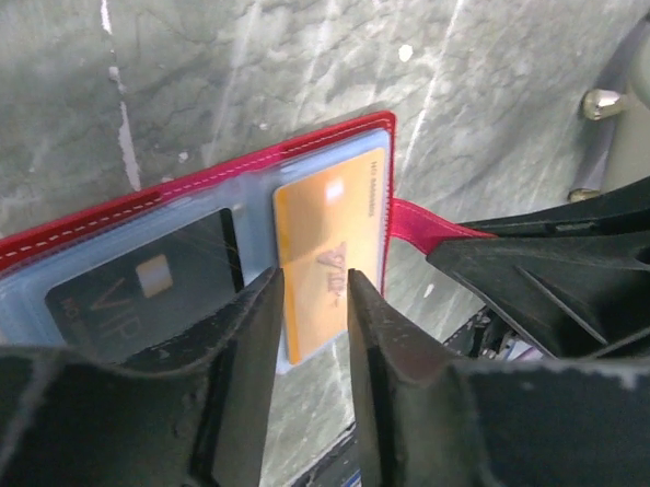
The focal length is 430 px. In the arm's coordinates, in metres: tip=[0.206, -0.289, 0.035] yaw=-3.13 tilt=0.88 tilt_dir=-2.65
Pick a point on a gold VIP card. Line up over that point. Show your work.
Gold VIP card: pixel (328, 213)
Going straight down, the gripper lands at: (301, 262)
Offset right in the picture ~ 0.013 m
Offset up in the picture ~ 0.015 m
Picture right, in the arm's axes = (cos(yaw), sin(yaw)) = (cos(-3.13), sin(-3.13)) = (-1.000, -0.012)
Picture up, in the arm's axes = (-sin(yaw), cos(yaw)) = (0.012, -1.000)
Move = offset right * picture right + offset up * picture up = 0.013 * (-1.000, -0.012) + 0.015 * (0.012, -1.000) = (-0.013, -0.015) m
Target = tip + move = (0.206, -0.289) + (-0.013, -0.015) = (0.193, -0.304) m
Length of the move = sqrt((-0.013)**2 + (-0.015)**2) = 0.01985 m
Already lined up (within 0.02 m)? 0.01985 < 0.02, so yes
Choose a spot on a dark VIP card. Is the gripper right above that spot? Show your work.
Dark VIP card: pixel (127, 305)
Going straight down, the gripper lands at: (301, 262)
Offset right in the picture ~ -0.061 m
Offset up in the picture ~ 0.012 m (as if seen from straight overhead; perspective puts the point's pixel below the landing spot)
Picture right, in the arm's axes = (cos(yaw), sin(yaw)) = (cos(-3.13), sin(-3.13)) = (-1.000, -0.012)
Picture up, in the arm's axes = (-sin(yaw), cos(yaw)) = (0.012, -1.000)
Move = offset right * picture right + offset up * picture up = -0.061 * (-1.000, -0.012) + 0.012 * (0.012, -1.000) = (0.061, -0.011) m
Target = tip + move = (0.206, -0.289) + (0.061, -0.011) = (0.267, -0.300) m
Length of the move = sqrt(0.061**2 + (-0.011)**2) = 0.062 m
Lined up (within 0.02 m)? 0.062 >= 0.02, so no
